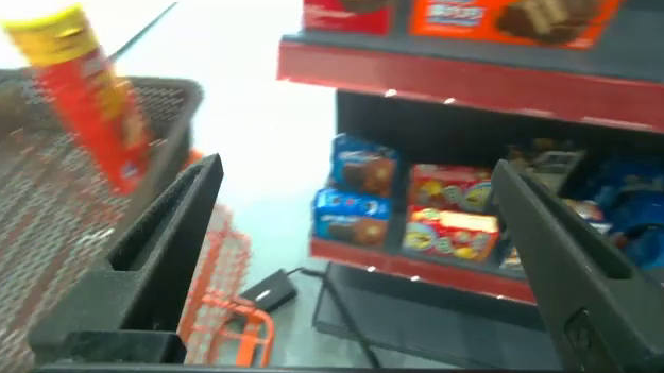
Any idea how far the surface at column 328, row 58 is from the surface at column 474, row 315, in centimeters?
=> 84.5 centimeters.
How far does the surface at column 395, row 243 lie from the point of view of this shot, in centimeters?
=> 64.7 centimeters.
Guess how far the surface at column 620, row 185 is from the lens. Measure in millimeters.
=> 546 millimeters.
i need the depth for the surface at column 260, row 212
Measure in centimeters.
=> 124.1 centimeters.
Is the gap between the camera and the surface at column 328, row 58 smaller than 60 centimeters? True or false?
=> True.
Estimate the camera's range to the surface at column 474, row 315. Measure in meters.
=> 0.942 meters.
